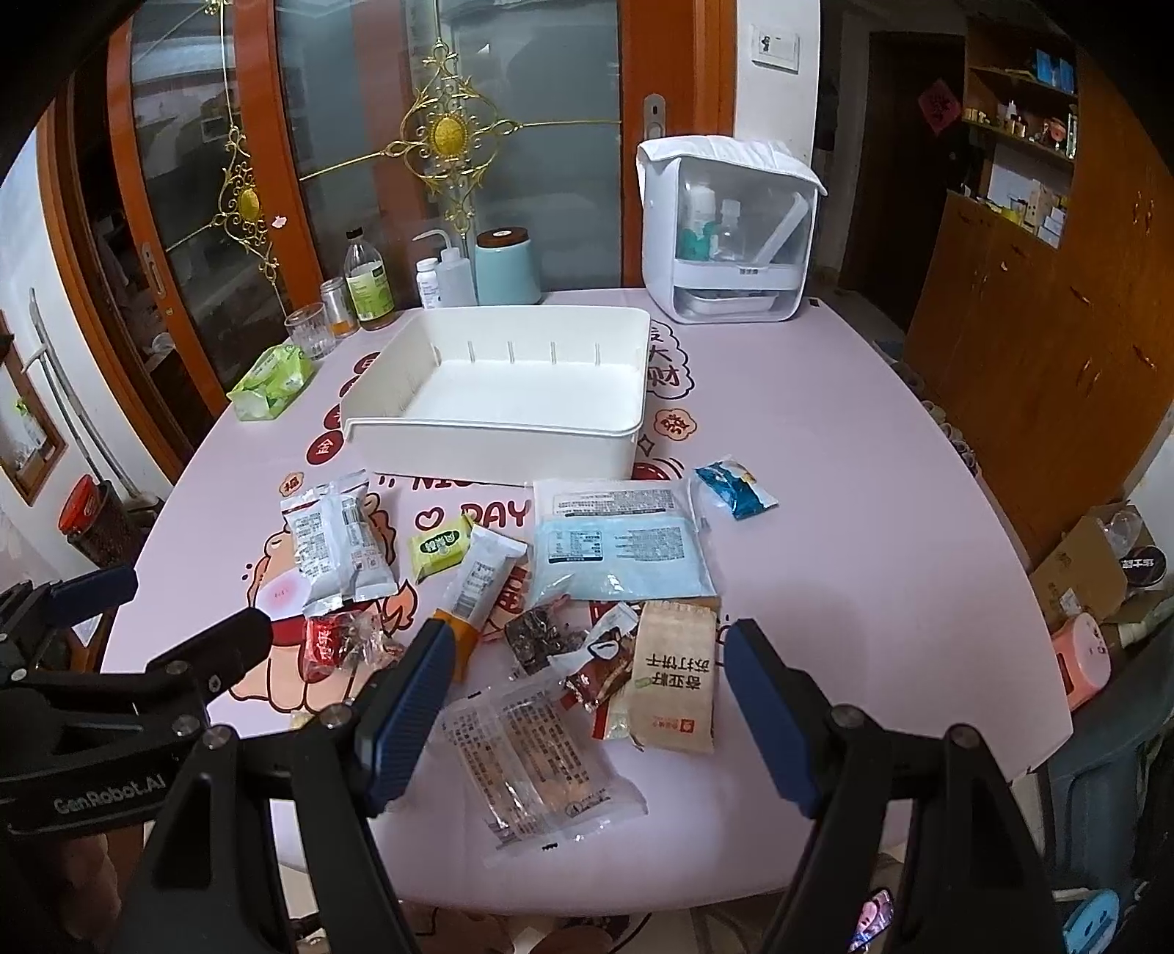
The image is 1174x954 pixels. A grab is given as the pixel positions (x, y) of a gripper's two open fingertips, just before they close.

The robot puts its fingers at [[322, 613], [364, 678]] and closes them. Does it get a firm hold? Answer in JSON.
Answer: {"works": false, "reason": "blocked"}

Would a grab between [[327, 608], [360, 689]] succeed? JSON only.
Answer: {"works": false, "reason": "blocked"}

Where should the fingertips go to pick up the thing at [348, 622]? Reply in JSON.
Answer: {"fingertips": [[304, 652], [383, 634]]}

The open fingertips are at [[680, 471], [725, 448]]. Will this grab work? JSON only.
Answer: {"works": false, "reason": "misses"}

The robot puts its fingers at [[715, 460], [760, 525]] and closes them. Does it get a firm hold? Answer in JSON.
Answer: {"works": true}

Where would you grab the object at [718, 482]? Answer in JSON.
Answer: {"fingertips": [[715, 522], [781, 491]]}

